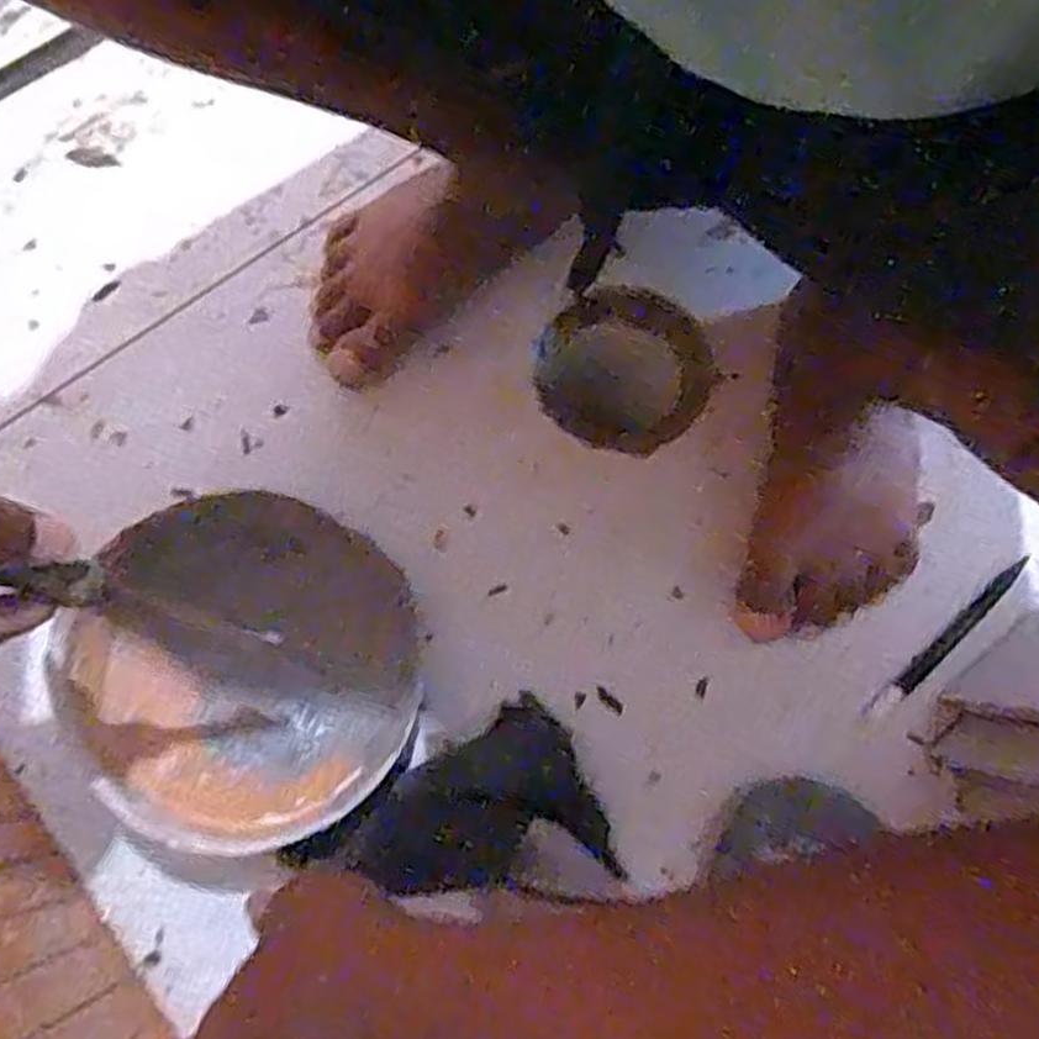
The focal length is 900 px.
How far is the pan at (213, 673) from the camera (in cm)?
51.6
